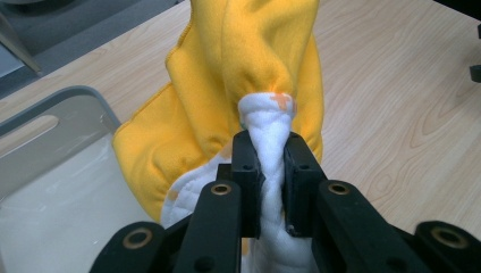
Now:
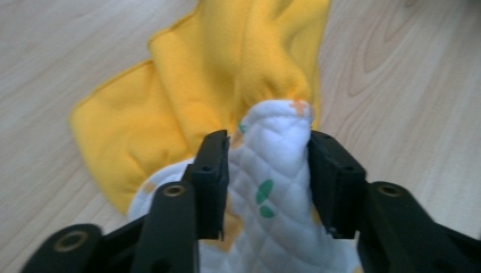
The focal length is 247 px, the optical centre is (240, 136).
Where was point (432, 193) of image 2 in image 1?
[464, 215]
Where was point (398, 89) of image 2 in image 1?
[445, 148]
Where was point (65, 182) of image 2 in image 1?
hidden
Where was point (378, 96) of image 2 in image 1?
[430, 150]
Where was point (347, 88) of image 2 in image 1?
[410, 142]
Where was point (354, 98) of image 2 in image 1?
[414, 149]
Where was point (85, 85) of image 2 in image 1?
hidden
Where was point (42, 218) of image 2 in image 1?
hidden
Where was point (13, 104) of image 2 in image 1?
hidden
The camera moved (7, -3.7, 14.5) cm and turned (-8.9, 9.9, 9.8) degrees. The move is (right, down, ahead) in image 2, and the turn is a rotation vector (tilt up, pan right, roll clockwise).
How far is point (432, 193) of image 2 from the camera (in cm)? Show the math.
Match in image 1: (464, 215)
Lens distortion: small
Without the rotation = (464, 215) rotated by (8.9, -9.9, -9.8) degrees = (398, 138)
Parallax in y = 138 - 193 = -55 px
Pixels from centre = 138 - 136 = 2 px
Depth = (focal length * move down - pixels from centre * move ahead) / parallax = (247 * (-3.7) - 2 * 14.5) / (-55) = (-913.9 - 29) / (-55) = -942.9 / (-55) = 17.1 cm
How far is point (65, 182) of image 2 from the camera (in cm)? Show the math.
Match in image 1: hidden, so can't triangulate
Depth: about 16.2 cm
